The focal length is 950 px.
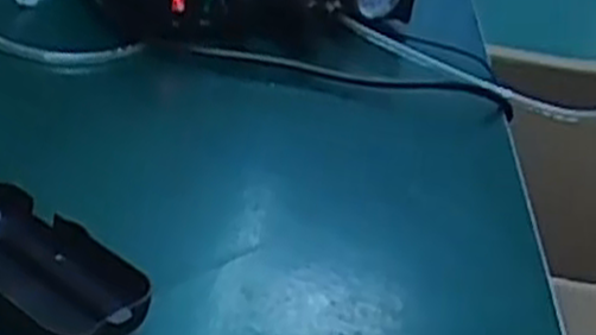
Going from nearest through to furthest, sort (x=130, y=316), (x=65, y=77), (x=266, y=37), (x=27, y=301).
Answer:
(x=130, y=316), (x=27, y=301), (x=65, y=77), (x=266, y=37)

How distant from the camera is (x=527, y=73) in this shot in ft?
3.389

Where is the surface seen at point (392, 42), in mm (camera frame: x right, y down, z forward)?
(73, -97, 736)

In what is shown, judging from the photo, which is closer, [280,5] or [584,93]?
[280,5]

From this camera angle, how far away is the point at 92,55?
634mm

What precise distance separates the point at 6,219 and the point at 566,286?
397 millimetres

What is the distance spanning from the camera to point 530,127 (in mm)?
678

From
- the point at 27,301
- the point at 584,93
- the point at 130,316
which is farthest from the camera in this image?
the point at 584,93

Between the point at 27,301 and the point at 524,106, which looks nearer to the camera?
the point at 27,301

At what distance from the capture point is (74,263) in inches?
16.22

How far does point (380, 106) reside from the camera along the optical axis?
663 mm

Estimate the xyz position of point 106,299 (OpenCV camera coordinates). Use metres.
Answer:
(-0.080, 0.055, 0.395)

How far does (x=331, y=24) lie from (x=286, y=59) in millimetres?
100

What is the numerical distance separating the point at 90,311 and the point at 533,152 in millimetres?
409

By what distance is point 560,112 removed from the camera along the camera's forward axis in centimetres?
66.3

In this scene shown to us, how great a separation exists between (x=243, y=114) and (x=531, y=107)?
0.204 meters

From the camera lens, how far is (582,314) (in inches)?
26.60

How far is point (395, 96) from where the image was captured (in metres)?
0.659

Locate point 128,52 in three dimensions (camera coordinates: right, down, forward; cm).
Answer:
(-11.6, -7.8, 64.3)

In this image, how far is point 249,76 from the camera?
0.653 metres

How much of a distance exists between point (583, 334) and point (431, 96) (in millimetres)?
200

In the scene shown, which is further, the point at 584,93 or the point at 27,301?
the point at 584,93
